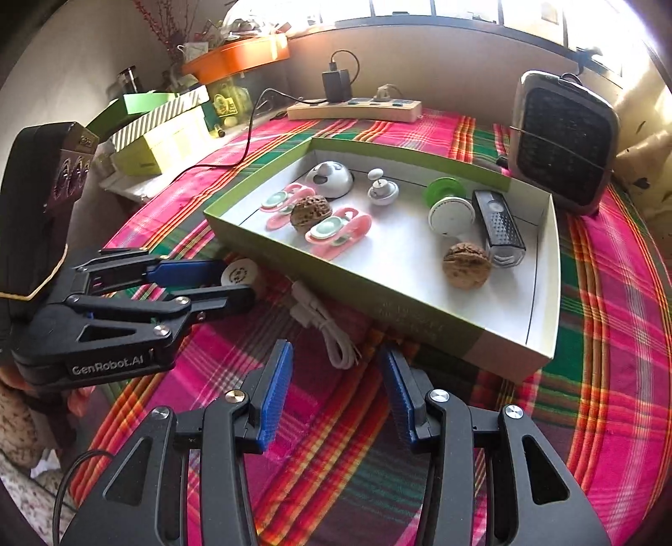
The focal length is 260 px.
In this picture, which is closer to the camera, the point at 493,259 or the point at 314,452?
the point at 314,452

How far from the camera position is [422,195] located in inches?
8.04

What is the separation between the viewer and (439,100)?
407mm

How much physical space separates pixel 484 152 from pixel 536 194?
154mm

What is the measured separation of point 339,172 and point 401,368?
0.585ft

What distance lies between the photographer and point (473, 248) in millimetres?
131

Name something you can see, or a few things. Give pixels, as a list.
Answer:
- coiled white cable (326, 332)

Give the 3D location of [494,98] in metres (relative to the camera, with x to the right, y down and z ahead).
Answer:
(0.312, -0.358, 0.336)

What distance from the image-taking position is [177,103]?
343mm

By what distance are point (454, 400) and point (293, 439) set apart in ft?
0.26

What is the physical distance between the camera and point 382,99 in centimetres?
36.3

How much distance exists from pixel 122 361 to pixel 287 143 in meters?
0.36

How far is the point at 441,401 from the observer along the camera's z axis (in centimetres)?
7.3

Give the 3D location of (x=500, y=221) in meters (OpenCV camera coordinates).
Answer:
(0.110, -0.040, 0.143)

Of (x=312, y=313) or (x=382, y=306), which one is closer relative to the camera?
(x=382, y=306)

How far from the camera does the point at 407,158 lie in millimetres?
202

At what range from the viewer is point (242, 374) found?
132 millimetres

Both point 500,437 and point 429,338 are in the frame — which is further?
point 429,338
